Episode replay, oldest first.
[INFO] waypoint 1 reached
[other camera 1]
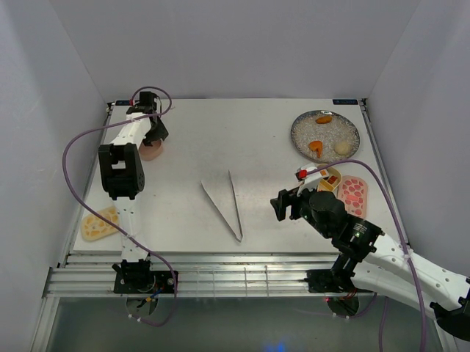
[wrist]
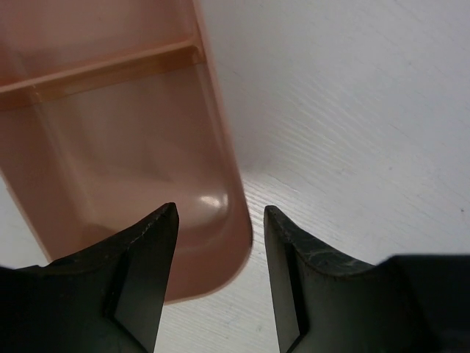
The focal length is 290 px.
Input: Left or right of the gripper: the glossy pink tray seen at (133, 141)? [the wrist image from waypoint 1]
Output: Left, I think.
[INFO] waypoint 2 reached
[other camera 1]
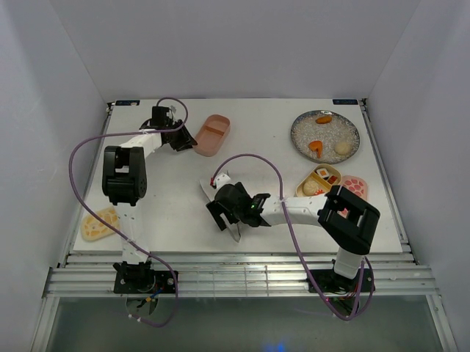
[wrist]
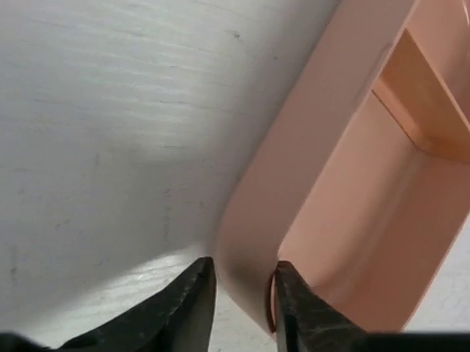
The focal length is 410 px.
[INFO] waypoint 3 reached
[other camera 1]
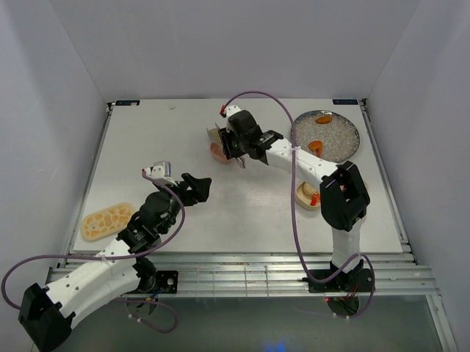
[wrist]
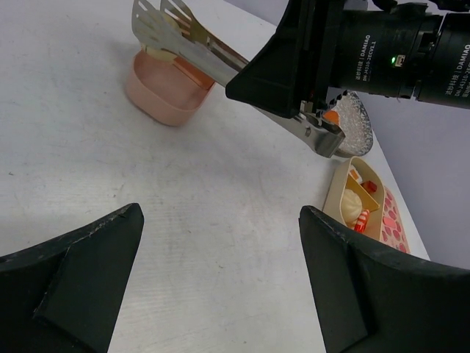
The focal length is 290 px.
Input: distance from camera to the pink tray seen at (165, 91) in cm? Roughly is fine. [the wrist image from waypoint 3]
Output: I'd estimate 41 cm.
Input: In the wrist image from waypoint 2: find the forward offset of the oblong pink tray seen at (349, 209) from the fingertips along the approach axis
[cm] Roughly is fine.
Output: Approximately 5 cm.
